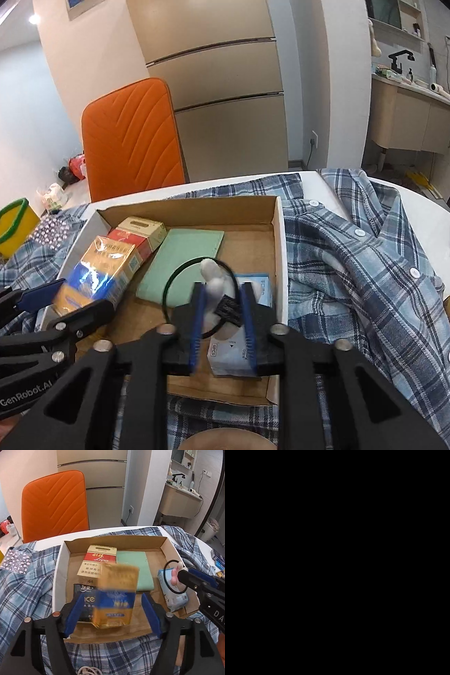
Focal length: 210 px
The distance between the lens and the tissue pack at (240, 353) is 130 mm.
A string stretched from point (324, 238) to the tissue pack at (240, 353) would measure 123 mm.
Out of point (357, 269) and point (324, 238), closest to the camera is point (357, 269).
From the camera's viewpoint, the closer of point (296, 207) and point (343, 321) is point (343, 321).
